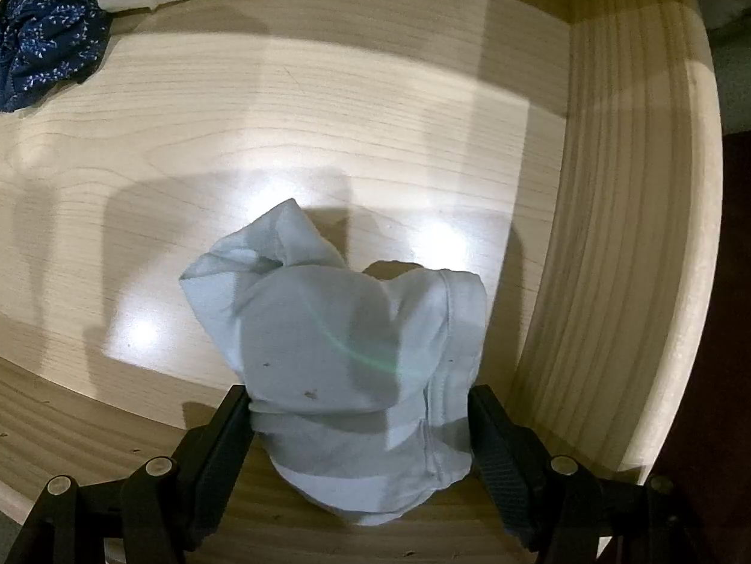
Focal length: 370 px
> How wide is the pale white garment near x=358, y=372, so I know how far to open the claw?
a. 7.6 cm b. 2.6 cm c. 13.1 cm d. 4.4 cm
a.
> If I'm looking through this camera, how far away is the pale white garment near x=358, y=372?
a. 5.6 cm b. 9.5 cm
b.
